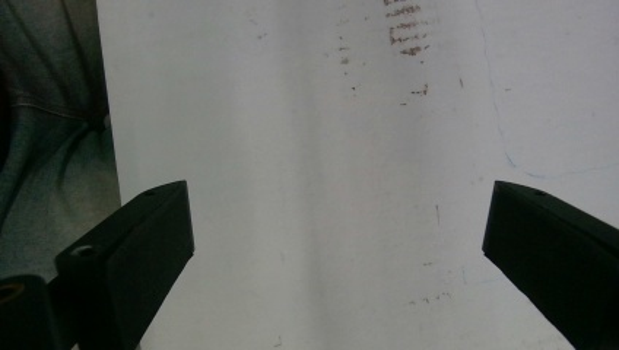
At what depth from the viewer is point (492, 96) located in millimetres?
254

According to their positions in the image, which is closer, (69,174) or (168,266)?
(168,266)

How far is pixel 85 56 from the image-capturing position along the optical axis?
1.241 feet

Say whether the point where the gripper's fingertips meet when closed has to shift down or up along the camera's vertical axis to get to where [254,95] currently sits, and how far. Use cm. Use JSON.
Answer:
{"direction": "up", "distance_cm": 6.7}

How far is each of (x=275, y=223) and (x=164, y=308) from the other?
10.1 centimetres

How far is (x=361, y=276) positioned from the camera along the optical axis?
9.48 inches

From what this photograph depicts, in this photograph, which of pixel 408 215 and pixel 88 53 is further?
pixel 88 53

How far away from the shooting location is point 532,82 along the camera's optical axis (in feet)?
0.841

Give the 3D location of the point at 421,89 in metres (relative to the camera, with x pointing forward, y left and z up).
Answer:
(0.251, -0.089, 0.067)

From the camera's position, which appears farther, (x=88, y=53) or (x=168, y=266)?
(x=88, y=53)

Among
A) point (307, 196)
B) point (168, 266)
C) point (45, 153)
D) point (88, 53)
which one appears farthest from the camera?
point (88, 53)

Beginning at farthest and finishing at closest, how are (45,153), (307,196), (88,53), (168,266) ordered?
(88,53) > (45,153) > (307,196) > (168,266)

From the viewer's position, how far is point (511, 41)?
10.12 inches

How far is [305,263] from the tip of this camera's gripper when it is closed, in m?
0.141

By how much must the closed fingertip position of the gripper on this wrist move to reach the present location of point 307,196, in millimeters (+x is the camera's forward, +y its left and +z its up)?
(129, 10, -10)

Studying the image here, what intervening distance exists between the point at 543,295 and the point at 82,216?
379mm

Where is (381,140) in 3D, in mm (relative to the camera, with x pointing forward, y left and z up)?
(247, -57, 26)

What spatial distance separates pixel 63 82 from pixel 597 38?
535mm

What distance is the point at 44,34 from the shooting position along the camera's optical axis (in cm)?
35.4

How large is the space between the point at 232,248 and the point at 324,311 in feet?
0.274

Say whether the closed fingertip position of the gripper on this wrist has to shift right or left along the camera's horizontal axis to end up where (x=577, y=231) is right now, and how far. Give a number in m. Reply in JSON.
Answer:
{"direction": "right", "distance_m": 0.050}

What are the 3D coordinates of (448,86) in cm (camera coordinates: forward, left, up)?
(25.2, -11.2, 7.0)

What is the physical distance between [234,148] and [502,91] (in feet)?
0.718

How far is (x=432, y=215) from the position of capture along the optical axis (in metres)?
0.246

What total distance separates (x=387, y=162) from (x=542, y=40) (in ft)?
0.544

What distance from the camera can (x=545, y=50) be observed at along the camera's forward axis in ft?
0.848

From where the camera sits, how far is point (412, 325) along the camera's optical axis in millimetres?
241
